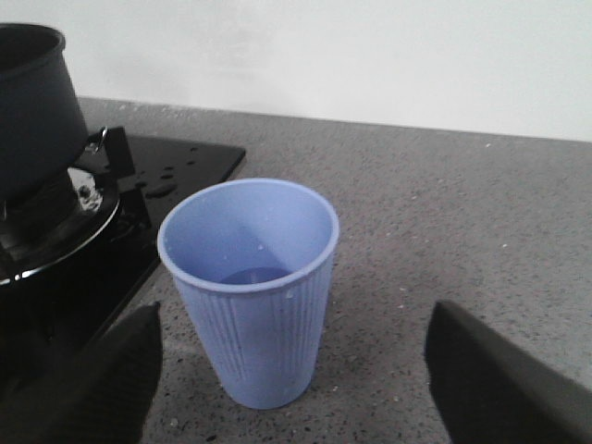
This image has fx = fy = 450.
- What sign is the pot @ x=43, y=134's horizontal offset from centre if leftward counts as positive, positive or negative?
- Positive.
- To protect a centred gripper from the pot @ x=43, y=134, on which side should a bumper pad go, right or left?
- Left.
